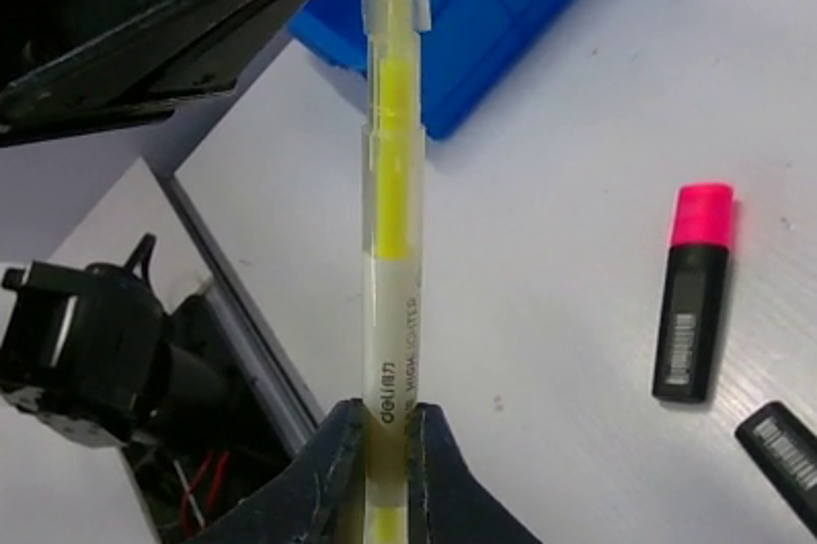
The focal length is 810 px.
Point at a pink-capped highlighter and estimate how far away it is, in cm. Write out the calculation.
Location: (694, 290)
Edges: (664, 289), (728, 298)
Size in pixels = √((728 - 664)² + (298 - 289)²) = 65 px
Physical size ≈ 2.8 cm
Distance = focal length · physical size / size in pixels = 810 · 2.8 / 65 = 34.9 cm
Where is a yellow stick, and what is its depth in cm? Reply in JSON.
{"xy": [393, 144], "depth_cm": 12.5}
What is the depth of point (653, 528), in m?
0.343
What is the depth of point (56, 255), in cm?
71.0
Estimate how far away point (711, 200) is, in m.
0.373
